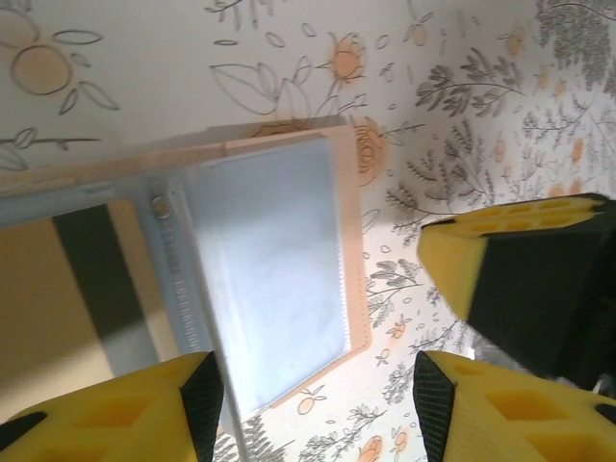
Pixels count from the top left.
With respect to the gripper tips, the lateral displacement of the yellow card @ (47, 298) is 6.9 cm left.
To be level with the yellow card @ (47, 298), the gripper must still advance 0.8 cm.
